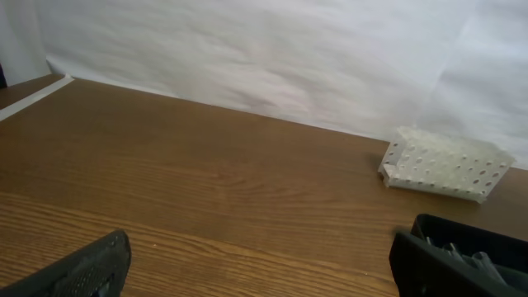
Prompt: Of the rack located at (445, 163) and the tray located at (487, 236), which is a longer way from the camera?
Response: the rack

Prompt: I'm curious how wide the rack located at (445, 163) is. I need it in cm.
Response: 9.9 cm

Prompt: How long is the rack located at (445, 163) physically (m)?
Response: 0.190 m

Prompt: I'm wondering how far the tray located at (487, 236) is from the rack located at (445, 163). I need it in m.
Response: 0.138 m

